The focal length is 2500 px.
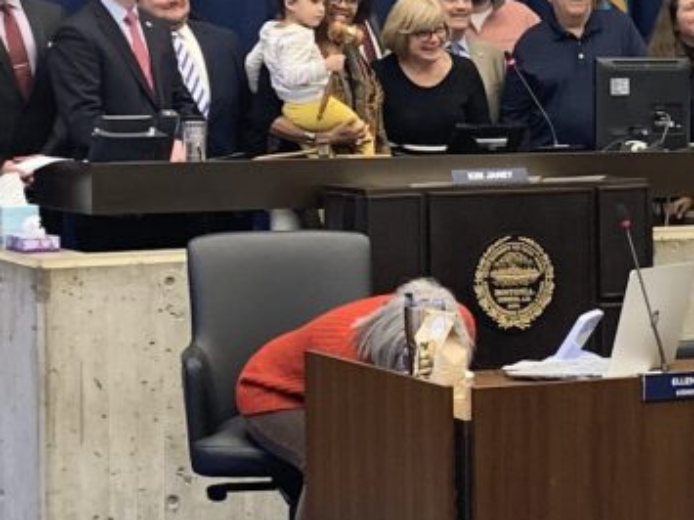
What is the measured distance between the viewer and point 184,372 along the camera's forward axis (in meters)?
5.41

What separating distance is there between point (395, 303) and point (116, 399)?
1.96m

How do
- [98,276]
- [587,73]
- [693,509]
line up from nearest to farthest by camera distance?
[693,509]
[98,276]
[587,73]

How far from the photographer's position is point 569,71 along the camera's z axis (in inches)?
304

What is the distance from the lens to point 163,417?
21.2ft

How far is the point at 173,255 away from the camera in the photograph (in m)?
6.50

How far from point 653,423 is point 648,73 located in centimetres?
286

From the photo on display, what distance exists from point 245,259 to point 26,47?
6.70 ft

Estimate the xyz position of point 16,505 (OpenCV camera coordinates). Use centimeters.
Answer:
(-85, 63, 652)

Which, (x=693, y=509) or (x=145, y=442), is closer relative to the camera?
(x=693, y=509)

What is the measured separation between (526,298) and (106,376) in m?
1.12

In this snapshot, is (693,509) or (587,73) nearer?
(693,509)

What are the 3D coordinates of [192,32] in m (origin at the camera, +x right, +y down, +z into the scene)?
(-0.44, -0.65, 7.21)

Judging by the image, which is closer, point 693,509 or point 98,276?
point 693,509

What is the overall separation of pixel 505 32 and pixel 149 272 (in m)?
2.25

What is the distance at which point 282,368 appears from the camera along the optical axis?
16.8 feet

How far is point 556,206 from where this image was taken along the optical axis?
6.59 meters

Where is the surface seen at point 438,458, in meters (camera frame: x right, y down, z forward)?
(0.16, 0.33, 4.22)

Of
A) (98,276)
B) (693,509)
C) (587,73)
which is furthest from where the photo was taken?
(587,73)

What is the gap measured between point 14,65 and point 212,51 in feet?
1.89

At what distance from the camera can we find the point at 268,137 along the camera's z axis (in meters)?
7.05

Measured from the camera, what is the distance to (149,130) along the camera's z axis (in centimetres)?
658

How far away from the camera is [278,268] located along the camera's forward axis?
5539 mm
